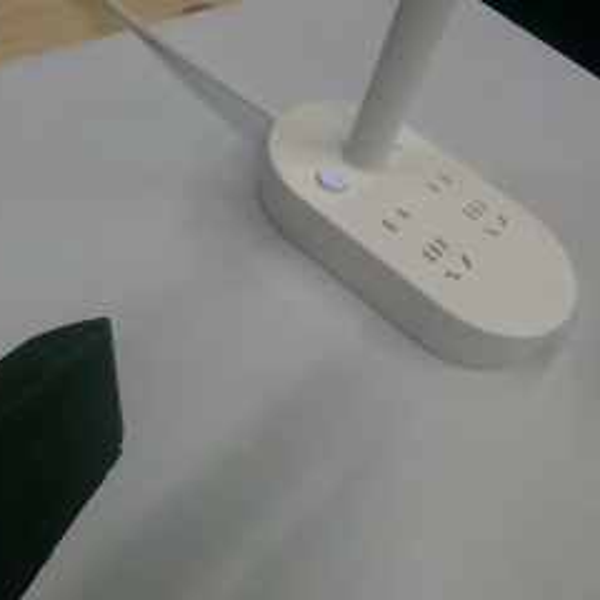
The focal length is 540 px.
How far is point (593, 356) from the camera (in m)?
0.29
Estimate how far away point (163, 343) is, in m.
0.23
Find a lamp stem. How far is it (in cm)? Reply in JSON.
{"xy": [403, 76], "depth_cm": 23.6}
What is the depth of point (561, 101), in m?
0.44
